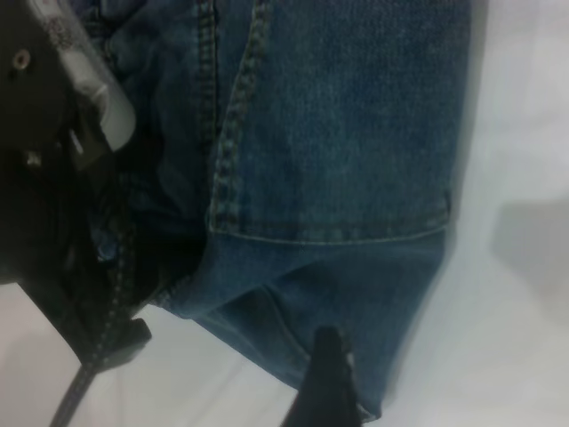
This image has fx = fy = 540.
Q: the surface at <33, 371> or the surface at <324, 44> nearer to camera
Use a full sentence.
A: Looking at the surface at <33, 371> and the surface at <324, 44>, what sits nearer the lens is the surface at <324, 44>.
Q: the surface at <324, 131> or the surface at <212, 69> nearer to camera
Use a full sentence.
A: Looking at the surface at <324, 131> and the surface at <212, 69>, what sits nearer the lens is the surface at <324, 131>.
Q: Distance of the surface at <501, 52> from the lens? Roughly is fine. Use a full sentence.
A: The distance between the lens and the surface at <501, 52> is 8 inches.
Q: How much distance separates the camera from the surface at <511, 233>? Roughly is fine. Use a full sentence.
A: The photo places the surface at <511, 233> at a depth of 9 inches.
